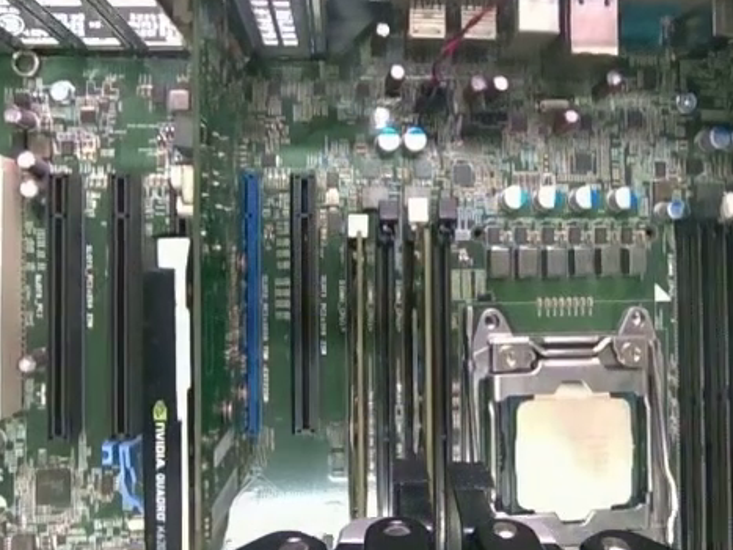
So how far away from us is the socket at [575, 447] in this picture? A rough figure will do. Around 222 mm
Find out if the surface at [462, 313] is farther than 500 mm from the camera No
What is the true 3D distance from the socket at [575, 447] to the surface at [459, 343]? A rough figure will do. Around 56 mm
